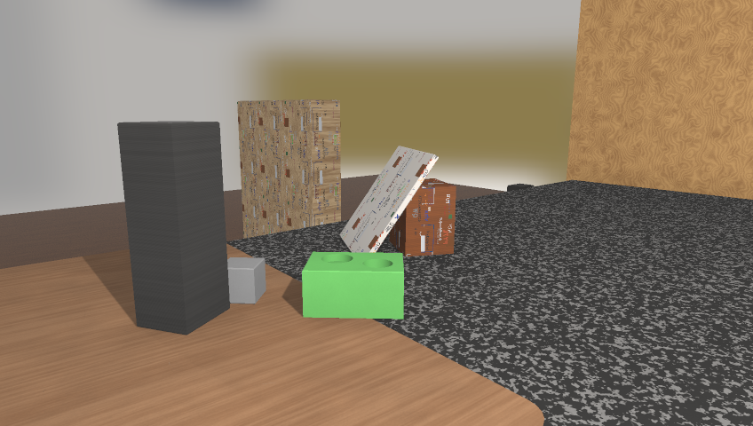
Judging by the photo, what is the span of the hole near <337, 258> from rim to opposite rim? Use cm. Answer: around 2.1 cm
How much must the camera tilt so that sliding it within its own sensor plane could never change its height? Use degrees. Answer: around 78 deg
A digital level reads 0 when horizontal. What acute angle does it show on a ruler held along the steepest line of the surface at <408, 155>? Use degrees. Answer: around 56 deg
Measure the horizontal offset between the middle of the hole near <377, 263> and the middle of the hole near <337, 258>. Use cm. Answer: around 2.9 cm
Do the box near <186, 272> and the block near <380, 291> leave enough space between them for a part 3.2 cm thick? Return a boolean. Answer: true
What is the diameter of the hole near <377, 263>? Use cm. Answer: around 1.9 cm
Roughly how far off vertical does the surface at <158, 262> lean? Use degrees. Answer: around 0 deg
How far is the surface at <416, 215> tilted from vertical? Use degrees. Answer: around 0 deg
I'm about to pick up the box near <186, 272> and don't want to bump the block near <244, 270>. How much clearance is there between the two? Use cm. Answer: around 0.6 cm
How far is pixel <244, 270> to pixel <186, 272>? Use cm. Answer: around 5.1 cm
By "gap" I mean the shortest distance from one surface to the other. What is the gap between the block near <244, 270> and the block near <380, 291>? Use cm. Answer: around 3.4 cm
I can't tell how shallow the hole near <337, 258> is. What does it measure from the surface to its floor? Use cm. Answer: around 0.5 cm
